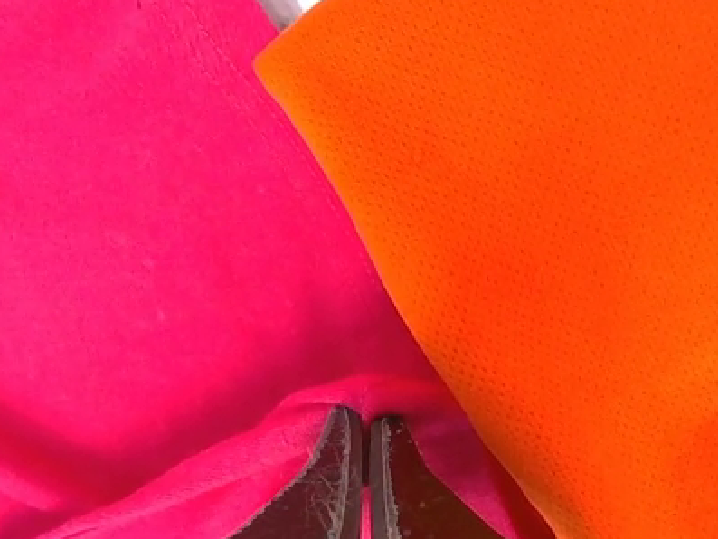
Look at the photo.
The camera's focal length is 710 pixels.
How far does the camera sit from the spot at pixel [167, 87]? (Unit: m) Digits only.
0.185
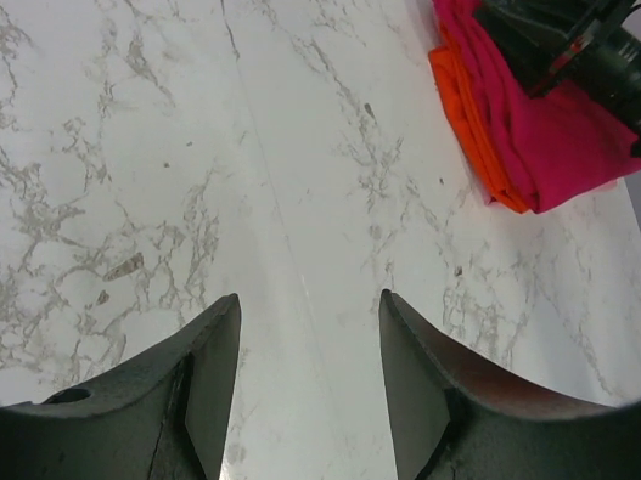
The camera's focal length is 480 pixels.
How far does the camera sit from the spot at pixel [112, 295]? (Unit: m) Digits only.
0.275
